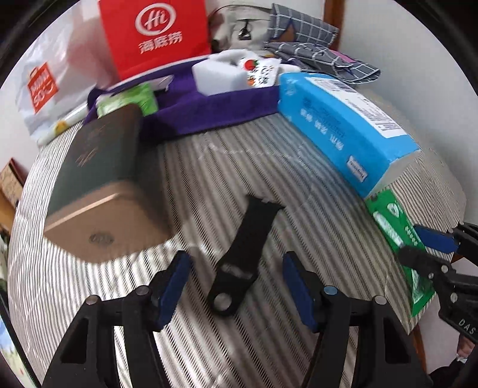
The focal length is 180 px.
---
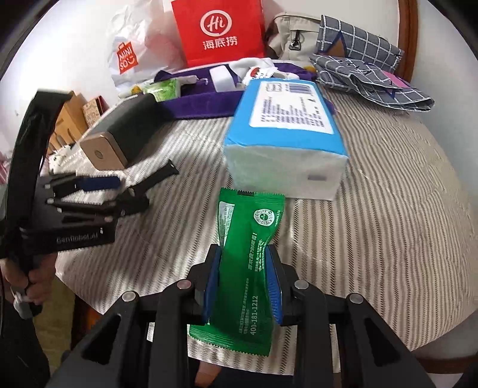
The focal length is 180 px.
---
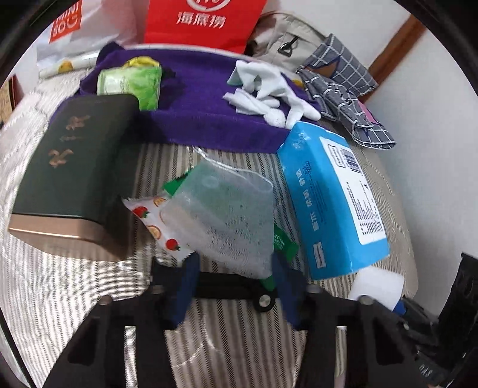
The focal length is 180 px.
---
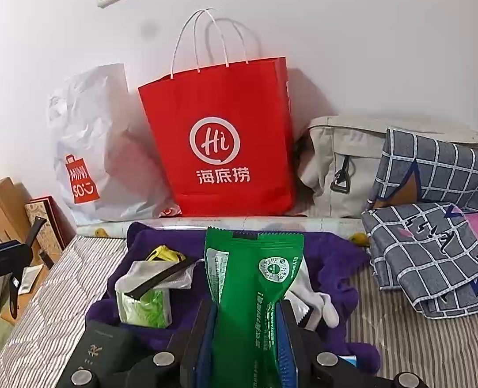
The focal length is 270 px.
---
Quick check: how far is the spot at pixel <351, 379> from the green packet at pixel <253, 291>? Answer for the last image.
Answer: approximately 68 millimeters
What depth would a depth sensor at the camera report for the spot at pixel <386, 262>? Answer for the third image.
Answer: approximately 224 millimeters
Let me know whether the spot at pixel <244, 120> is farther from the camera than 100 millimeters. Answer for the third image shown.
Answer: yes
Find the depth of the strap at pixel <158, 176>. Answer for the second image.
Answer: approximately 198 millimeters
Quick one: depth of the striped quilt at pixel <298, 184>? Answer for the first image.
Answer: approximately 154 millimeters
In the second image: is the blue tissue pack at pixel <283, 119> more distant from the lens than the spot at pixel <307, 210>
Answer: no
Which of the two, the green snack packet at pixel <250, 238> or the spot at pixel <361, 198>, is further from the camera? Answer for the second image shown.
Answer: the spot at pixel <361, 198>
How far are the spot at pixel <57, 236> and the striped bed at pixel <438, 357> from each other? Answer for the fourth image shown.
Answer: approximately 1061 millimeters
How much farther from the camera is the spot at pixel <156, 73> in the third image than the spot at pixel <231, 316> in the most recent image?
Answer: 35 millimeters
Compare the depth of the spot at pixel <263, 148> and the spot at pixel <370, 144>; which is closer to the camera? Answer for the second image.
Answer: the spot at pixel <263, 148>
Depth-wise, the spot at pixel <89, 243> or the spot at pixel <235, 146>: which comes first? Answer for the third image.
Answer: the spot at pixel <89, 243>
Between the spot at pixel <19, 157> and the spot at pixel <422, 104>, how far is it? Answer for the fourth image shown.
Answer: approximately 1156 millimeters
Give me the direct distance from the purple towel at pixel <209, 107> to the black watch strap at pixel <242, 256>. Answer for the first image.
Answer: approximately 153 millimeters
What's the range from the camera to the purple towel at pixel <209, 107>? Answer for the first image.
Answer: approximately 174 millimeters
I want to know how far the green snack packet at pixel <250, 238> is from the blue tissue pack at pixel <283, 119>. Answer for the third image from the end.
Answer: approximately 94 millimeters
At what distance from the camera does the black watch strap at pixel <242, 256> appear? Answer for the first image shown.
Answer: approximately 124 millimeters
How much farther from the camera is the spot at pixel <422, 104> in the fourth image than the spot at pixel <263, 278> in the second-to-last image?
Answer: 302 millimeters
